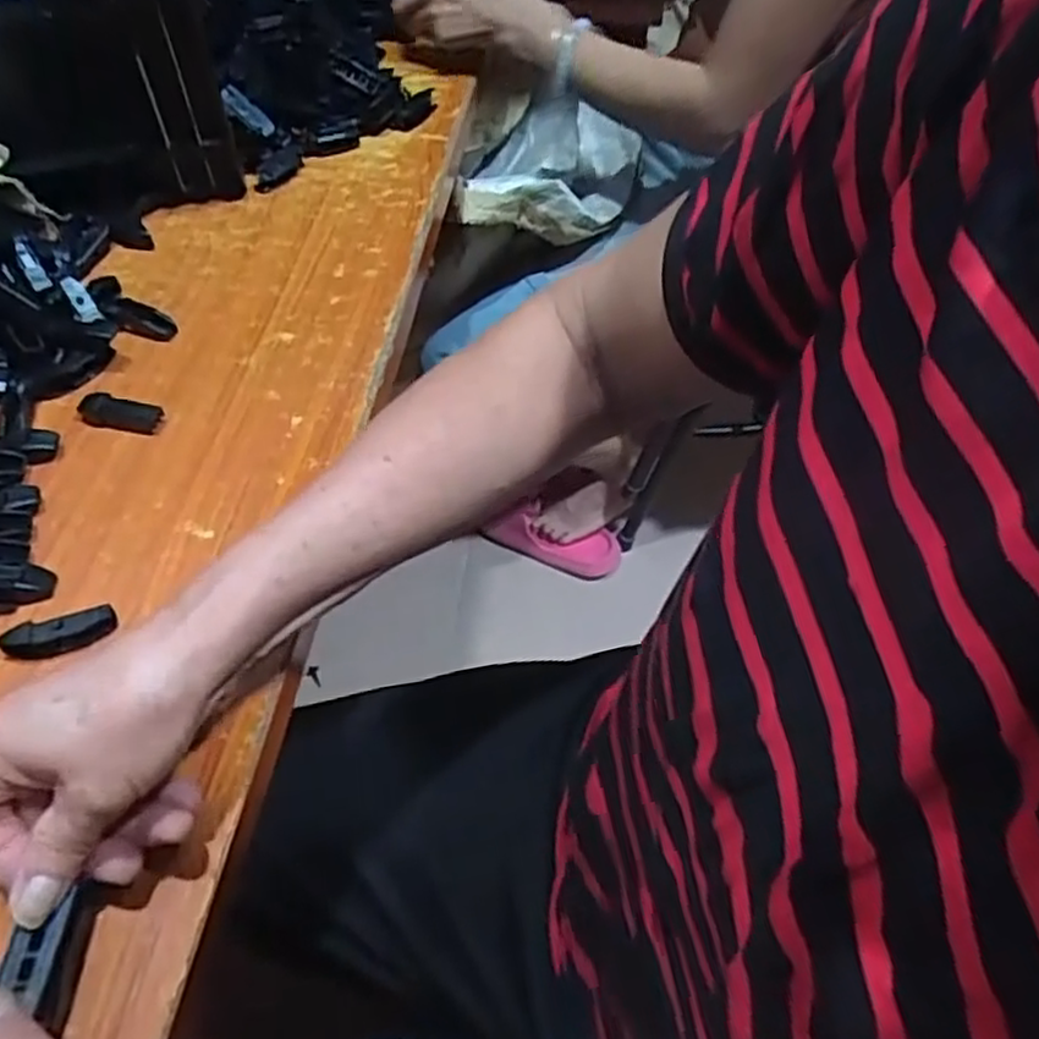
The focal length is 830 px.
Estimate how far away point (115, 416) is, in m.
0.51
